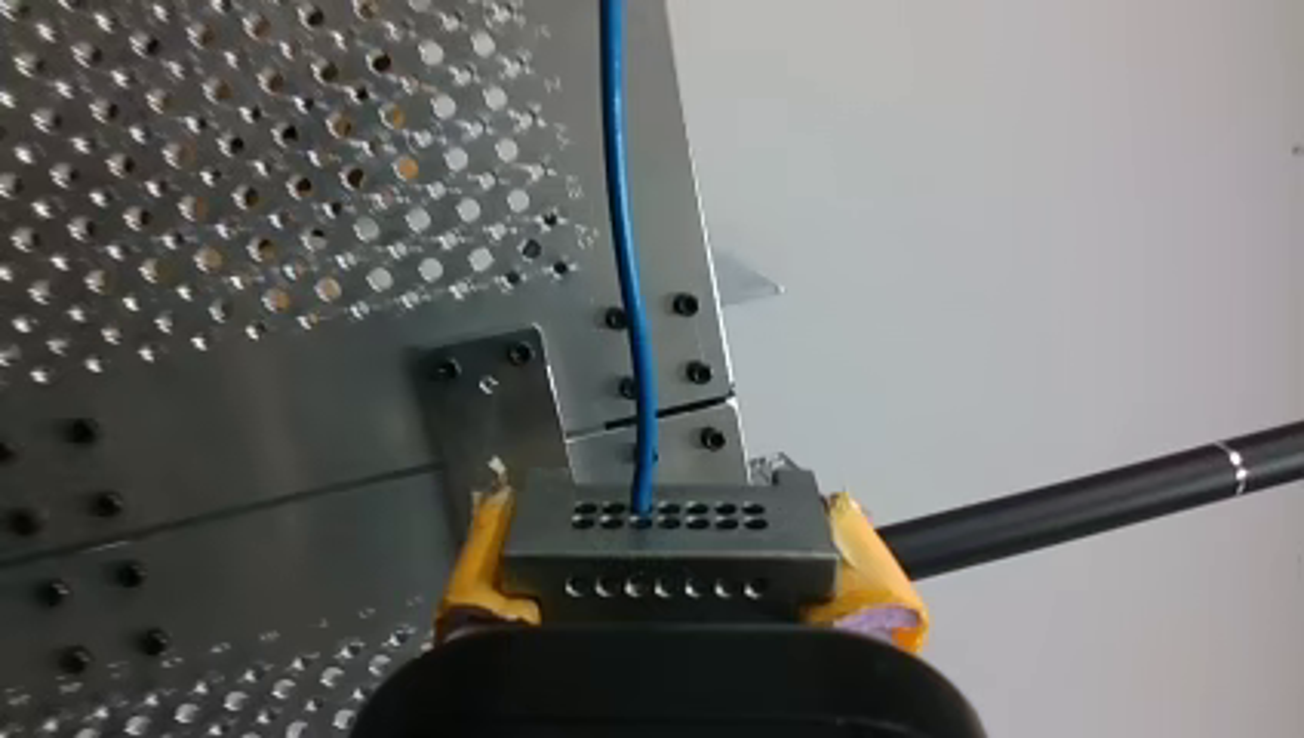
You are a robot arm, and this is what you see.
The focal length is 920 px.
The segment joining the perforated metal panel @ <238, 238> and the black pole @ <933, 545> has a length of 34.6 cm.
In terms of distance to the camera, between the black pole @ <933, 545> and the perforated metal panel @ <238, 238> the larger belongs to the black pole.
